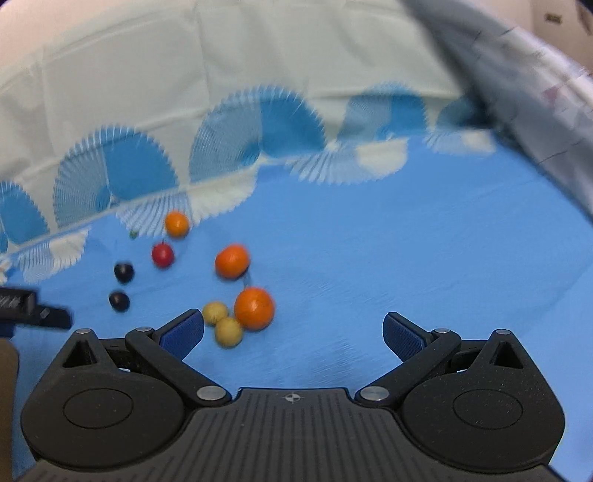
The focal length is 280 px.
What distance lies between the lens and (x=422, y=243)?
0.301 m

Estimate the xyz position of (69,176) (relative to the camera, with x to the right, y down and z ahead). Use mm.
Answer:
(-419, -134, 379)

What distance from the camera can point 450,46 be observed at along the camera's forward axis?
0.473 meters

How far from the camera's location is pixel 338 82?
473 millimetres

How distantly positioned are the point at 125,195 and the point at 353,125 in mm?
464

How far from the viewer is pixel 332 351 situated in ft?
0.713

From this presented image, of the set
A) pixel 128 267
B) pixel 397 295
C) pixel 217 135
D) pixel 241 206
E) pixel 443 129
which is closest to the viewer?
pixel 397 295

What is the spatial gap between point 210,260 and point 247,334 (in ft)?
0.383

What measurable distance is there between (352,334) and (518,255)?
0.781 feet

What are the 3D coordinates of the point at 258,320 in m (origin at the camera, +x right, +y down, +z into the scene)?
(-0.031, 0.062, 0.232)

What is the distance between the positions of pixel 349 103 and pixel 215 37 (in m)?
0.291

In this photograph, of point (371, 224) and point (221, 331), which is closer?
point (221, 331)

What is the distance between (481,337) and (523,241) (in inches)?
7.06

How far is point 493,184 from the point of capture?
384 millimetres

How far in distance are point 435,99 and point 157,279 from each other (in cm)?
68.9

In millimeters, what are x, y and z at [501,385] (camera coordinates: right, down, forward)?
(52, 35, 49)

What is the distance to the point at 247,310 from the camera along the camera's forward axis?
23.1 centimetres

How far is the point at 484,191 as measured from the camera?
14.58 inches

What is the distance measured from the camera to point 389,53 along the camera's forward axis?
471 millimetres

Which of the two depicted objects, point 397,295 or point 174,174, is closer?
point 397,295

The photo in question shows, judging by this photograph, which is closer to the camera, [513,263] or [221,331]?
[221,331]

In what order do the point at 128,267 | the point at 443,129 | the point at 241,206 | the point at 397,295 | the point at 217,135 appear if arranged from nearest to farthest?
1. the point at 397,295
2. the point at 128,267
3. the point at 241,206
4. the point at 217,135
5. the point at 443,129

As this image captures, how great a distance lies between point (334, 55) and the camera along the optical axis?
44.7 cm
